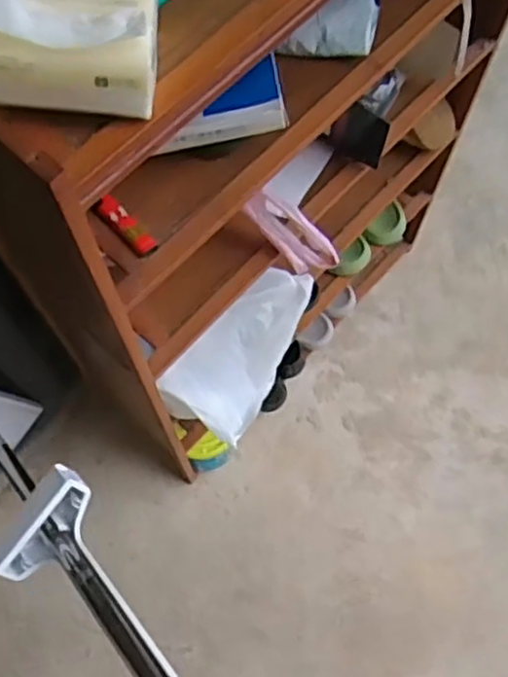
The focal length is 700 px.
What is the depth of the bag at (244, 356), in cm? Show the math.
Edge pixels: (292, 274), (185, 419)
Actual size ≈ 25.0 cm
Apparent size = sqrt((292 - 185)^2 + (419 - 274)^2) = 180 px
Depth = focal length * actual size / apparent size = 700 * 25.0 / 180 = 97.2 cm
